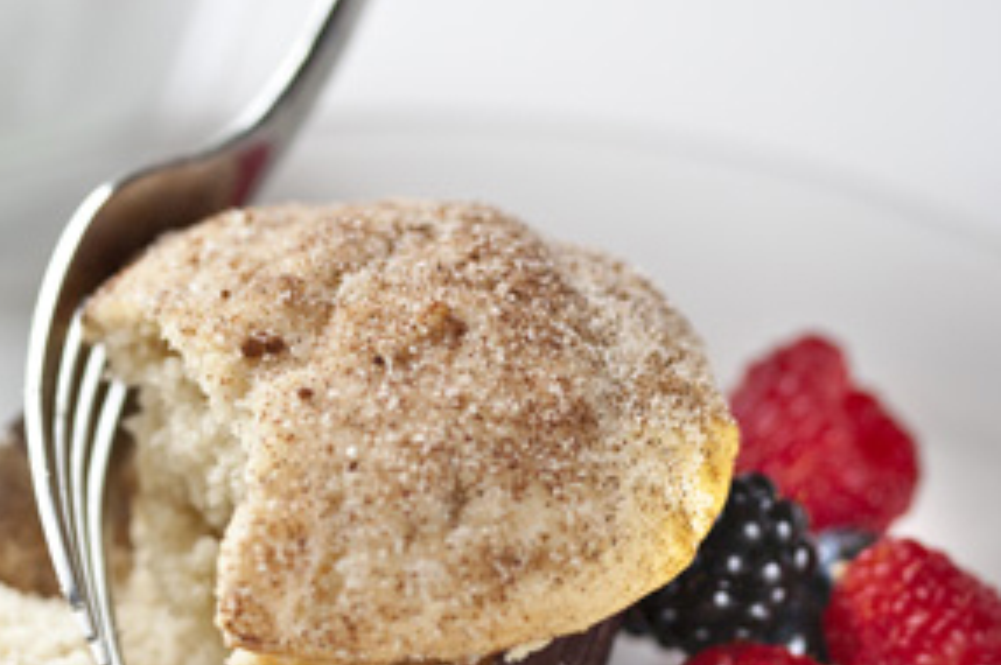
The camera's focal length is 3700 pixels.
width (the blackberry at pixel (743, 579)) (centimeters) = 1.9
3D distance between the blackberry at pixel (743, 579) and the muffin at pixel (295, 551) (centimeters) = 5.3
